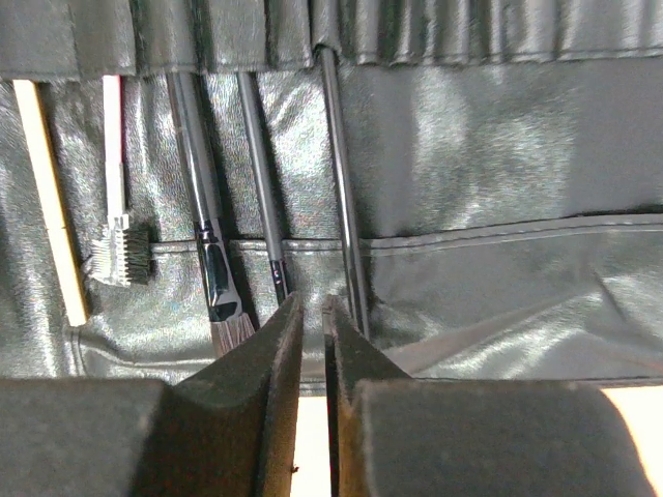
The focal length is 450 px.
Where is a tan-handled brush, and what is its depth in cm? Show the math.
Location: (25, 87)
Edges: (24, 80), (79, 324)
Apparent size = √((79 - 24)² + (324 - 80)²) = 250 px
Real size ≈ 9.5 cm
Depth = focal length × real size / apparent size = 450 × 9.5 / 250 = 17.1 cm
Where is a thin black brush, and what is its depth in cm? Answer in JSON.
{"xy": [232, 328], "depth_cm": 17.9}
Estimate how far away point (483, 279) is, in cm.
17.9
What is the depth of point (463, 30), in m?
0.154
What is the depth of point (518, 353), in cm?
18.8
